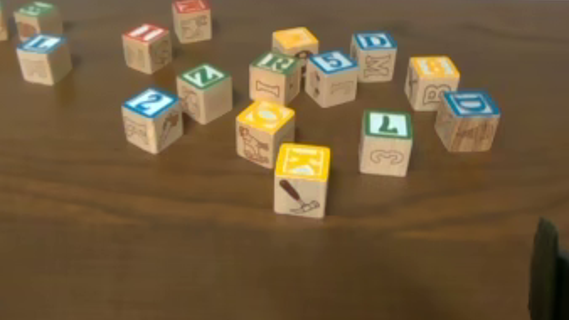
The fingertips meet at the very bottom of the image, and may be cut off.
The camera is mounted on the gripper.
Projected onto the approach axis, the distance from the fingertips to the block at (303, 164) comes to 205 mm.
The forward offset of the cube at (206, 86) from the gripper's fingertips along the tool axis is 290 mm.
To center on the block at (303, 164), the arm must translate right.
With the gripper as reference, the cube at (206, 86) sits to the left.
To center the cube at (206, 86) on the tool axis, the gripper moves 29 mm to the left and 74 mm down.
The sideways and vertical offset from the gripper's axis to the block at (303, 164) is 34 mm to the right and 88 mm down.
